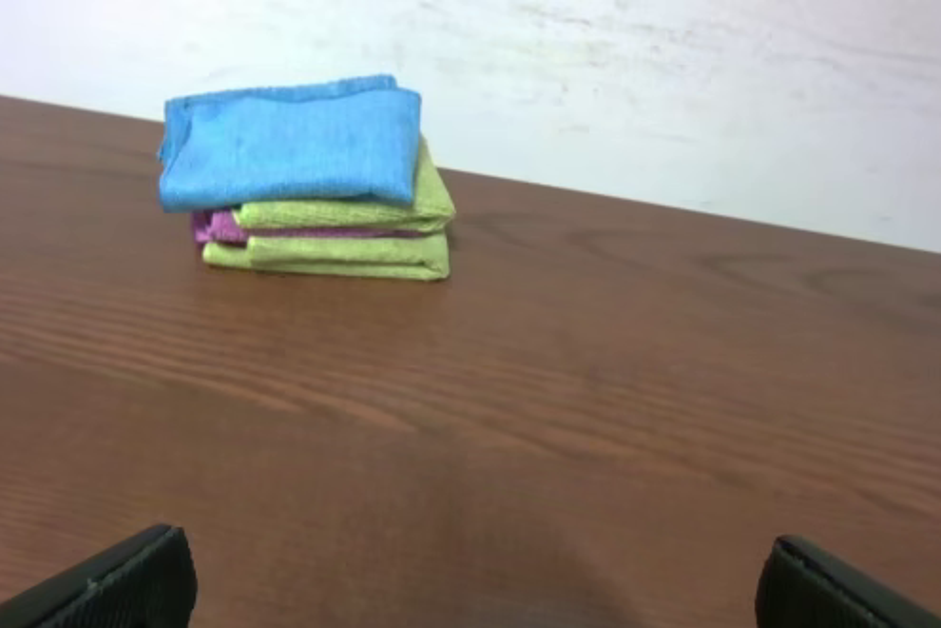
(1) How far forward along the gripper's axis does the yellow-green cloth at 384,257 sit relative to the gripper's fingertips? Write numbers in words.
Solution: Three hundred forty-one millimetres
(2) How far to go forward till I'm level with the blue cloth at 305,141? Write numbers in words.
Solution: Three hundred fifty-four millimetres
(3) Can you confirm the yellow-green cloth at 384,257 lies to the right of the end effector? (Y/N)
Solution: N
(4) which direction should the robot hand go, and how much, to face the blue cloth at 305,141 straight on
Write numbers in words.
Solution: Left one hundred eleven millimetres / up thirteen millimetres
